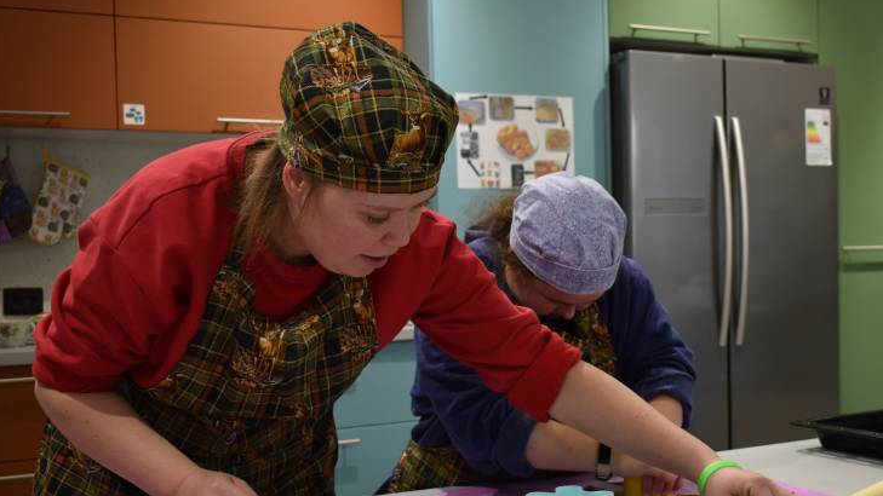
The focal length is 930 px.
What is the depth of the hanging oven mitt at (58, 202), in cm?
320.9
